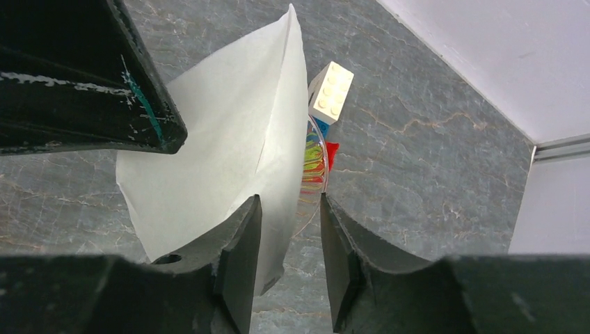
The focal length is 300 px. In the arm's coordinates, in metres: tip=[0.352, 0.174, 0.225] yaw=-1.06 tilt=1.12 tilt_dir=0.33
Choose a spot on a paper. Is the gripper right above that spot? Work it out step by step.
Paper: pixel (252, 121)
Going straight down, the gripper lands at: (288, 202)
Offset right in the image ≈ -0.019 m
Offset up in the image ≈ 0.042 m
Image right, in the arm's axes = (cos(yaw), sin(yaw)) = (cos(-1.06), sin(-1.06)) = (0.489, -0.872)
Image up, in the arm's axes = (-sin(yaw), cos(yaw)) = (0.872, 0.489)
Move = offset right · image right + offset up · image up = -0.019 · (0.489, -0.872) + 0.042 · (0.872, 0.489) = (0.027, 0.037) m
New position = tip + move = (0.352, 0.174) + (0.027, 0.037) = (0.379, 0.211) m
Distance to move = √(0.027² + 0.037²) = 0.046 m
Lined up (within 0.02 m)? 0.046 ≥ 0.02, so no
